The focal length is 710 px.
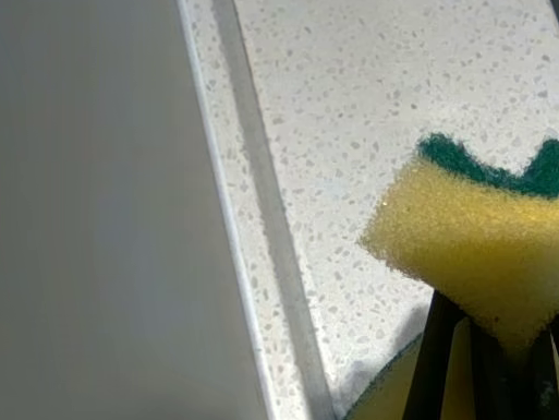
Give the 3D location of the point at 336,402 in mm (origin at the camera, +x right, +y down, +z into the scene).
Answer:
(25, 83, 305)

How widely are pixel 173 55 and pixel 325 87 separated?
78 millimetres

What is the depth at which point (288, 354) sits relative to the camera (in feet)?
0.92

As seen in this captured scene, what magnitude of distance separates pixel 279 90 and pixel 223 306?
13.5 cm

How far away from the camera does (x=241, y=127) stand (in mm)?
319

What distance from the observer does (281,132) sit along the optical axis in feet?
1.16

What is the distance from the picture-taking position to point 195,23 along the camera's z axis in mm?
339

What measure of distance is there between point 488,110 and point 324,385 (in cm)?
14.8

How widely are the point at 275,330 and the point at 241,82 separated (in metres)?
0.12

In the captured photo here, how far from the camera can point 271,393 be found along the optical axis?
10.73 inches

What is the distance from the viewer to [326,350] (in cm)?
31.3

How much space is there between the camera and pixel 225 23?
13.94 inches

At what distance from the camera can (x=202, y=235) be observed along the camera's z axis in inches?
10.59

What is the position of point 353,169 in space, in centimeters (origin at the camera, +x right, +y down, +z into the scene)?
(3.6, -1.9, 33.7)

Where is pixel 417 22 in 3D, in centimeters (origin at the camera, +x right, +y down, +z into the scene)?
(6.9, -9.2, 35.2)

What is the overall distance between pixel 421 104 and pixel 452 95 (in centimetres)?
1.6

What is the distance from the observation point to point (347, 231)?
32.8cm
